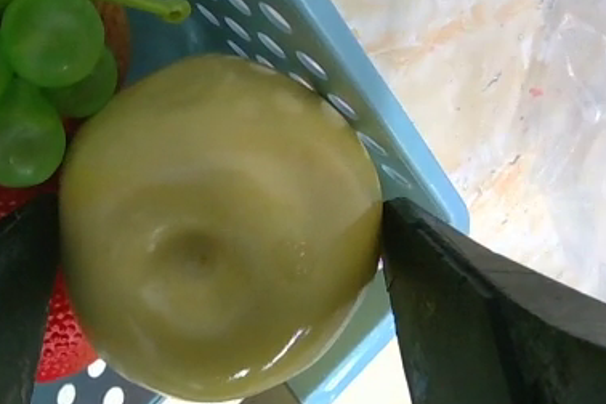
- end effector tip to the yellow pear-like fruit located at 222,193 distance: 4cm
